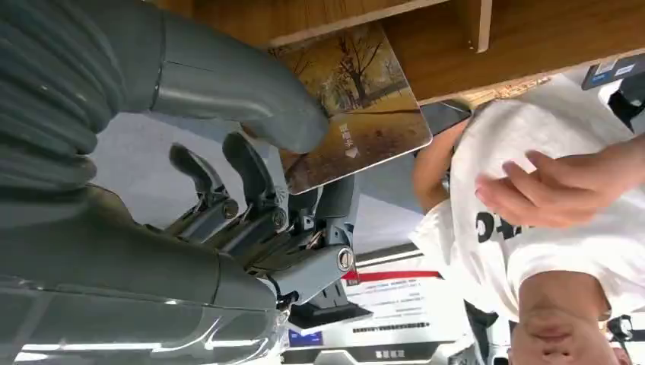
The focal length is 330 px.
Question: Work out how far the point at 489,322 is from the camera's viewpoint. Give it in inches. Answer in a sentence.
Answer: In camera coordinates, the point at 489,322 has a depth of 56.6 in.

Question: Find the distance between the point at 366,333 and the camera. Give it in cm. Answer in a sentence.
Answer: The range from the camera to the point at 366,333 is 667.5 cm.

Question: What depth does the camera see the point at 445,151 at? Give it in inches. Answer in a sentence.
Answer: Measured from the camera, the point at 445,151 is 29.7 in away.

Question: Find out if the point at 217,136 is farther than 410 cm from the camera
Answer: No

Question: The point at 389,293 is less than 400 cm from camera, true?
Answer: No

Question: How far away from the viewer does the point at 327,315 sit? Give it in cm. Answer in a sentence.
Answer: The camera is separated from the point at 327,315 by 115.0 cm.

